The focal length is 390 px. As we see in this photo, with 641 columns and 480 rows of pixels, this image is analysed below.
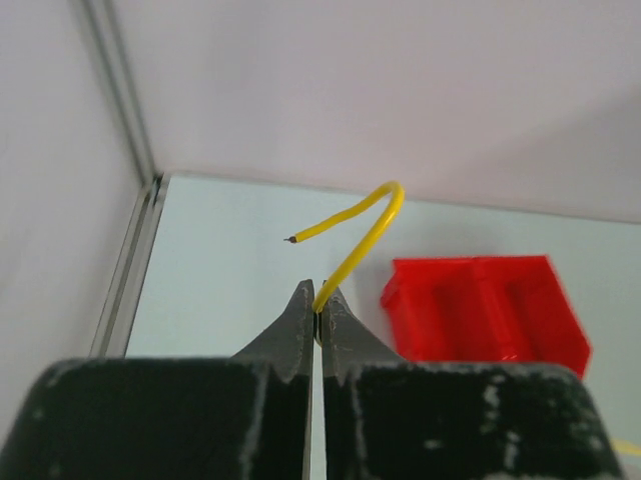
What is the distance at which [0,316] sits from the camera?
322 mm

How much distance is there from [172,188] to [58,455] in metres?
0.609

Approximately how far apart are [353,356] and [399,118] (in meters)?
0.499

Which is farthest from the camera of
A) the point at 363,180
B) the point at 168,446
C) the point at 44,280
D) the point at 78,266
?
the point at 363,180

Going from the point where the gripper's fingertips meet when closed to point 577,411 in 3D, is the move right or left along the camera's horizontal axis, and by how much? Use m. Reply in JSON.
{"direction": "right", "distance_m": 0.023}

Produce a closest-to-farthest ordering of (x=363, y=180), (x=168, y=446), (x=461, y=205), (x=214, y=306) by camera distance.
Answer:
(x=168, y=446)
(x=214, y=306)
(x=363, y=180)
(x=461, y=205)

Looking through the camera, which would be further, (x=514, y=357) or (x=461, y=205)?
(x=461, y=205)

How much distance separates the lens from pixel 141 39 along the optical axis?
431mm

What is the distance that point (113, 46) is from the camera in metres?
0.422

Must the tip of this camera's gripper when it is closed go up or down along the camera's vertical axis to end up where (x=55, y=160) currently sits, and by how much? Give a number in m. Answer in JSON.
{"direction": "up", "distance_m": 0.098}

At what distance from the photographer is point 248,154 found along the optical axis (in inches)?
22.96

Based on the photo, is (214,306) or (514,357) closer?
(514,357)

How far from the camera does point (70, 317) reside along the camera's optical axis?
436mm

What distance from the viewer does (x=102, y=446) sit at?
0.100 ft

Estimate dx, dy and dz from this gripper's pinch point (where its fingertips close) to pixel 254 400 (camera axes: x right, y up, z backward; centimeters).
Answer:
(-0.5, 0.3, 11.2)

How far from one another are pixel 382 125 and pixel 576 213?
44.7cm

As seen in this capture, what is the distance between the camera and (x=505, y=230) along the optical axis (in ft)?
2.211

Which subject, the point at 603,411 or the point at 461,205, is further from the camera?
the point at 461,205

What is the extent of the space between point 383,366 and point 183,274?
1.739ft

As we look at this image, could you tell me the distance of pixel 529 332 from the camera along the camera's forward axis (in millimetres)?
573

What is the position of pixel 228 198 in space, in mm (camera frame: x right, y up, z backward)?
(-147, 69, -604)

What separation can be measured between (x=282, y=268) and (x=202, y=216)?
14.4 centimetres

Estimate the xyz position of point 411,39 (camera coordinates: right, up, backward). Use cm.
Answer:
(9.8, 22.9, -43.7)

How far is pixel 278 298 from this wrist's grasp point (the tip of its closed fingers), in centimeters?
39.4

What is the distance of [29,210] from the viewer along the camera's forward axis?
0.345 m

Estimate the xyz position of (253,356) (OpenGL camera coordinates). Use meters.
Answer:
(-0.014, -0.023, -0.080)

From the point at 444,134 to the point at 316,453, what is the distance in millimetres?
448
